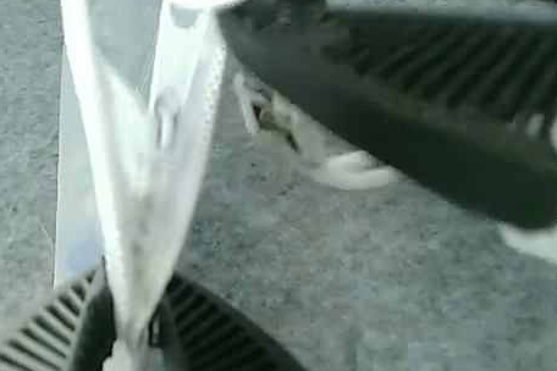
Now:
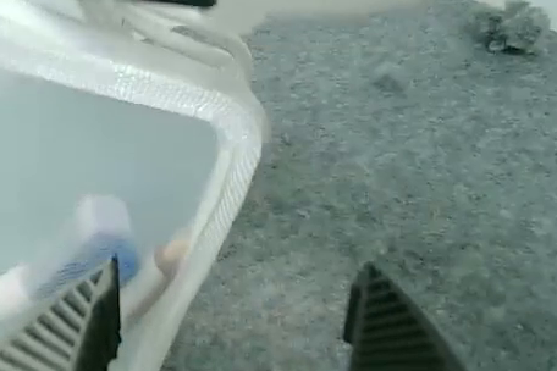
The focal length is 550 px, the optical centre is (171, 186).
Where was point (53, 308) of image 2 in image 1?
on the gripper
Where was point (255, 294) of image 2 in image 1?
[336, 236]
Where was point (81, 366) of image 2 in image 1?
on the gripper
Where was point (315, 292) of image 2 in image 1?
[414, 227]
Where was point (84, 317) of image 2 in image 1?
on the gripper
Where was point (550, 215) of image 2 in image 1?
out of view
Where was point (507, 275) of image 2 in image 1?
out of view
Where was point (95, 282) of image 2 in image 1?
on the gripper
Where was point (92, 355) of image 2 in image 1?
on the gripper
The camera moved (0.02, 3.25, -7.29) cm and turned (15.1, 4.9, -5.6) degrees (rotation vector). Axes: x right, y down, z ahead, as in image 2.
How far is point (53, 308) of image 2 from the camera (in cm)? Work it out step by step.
Match in image 1: it moves with the camera, so can't triangulate
Estimated depth ~ 10.6 cm
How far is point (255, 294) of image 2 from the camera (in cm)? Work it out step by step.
Match in image 1: (336, 236)
Lens distortion: small
Without the rotation = (336, 236) rotated by (-15.1, -4.9, 5.6) degrees = (281, 401)
Parallax in y = 401 - 294 = 107 px
Pixels from centre = 401 - 186 = 215 px
Depth = (focal length * move down - pixels from centre * move ahead) / parallax = (550 * 3.25 - 215 * (-7.29)) / 107 = (1787.5 - (-1567.35)) / 107 = 3354.85 / 107 = 31.4 cm
